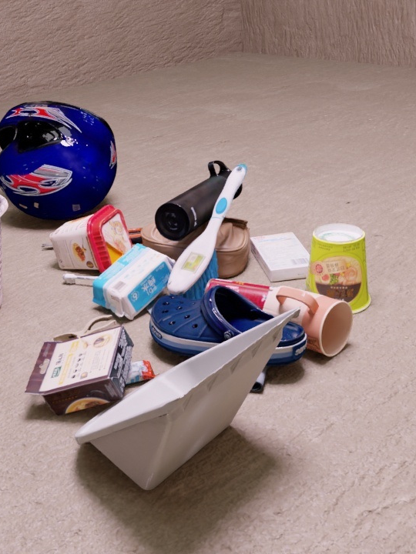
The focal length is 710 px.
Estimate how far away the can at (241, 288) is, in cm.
114.3
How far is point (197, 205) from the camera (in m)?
1.246
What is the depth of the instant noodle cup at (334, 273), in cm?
114.5
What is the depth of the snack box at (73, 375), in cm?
97.1
